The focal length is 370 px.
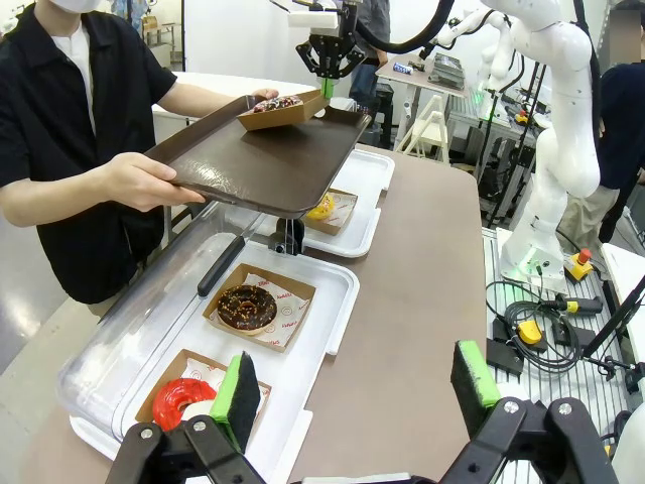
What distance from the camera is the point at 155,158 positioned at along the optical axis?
50.8 centimetres

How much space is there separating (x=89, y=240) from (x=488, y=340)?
87.2cm

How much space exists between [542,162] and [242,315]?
2.724ft

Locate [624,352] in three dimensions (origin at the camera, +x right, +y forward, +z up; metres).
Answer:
(0.867, 0.754, -0.301)

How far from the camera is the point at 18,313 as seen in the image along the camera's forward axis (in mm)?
1435

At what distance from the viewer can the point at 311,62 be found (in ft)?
1.956

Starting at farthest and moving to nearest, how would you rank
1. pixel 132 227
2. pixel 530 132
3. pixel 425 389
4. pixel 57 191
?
pixel 530 132 → pixel 132 227 → pixel 425 389 → pixel 57 191

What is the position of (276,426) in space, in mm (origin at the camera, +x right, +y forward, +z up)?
(-59, 437, -234)

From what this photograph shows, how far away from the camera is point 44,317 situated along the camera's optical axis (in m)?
1.459

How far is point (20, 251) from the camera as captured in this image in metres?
1.749

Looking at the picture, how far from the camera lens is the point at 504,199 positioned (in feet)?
7.746

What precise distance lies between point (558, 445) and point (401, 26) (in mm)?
3241

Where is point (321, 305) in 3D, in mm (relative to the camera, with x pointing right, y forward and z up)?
(1, 601, -96)

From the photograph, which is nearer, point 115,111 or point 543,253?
point 115,111

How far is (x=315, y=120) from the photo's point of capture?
706 millimetres

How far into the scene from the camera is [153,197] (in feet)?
1.406

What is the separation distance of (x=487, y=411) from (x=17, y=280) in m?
2.348

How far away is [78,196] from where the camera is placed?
0.421m

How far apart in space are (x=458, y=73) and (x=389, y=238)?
5.773ft

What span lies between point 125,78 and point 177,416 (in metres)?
0.589

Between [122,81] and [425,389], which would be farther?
[122,81]

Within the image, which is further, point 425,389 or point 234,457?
point 425,389

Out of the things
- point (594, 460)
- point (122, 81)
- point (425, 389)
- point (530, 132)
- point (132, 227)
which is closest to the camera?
point (594, 460)
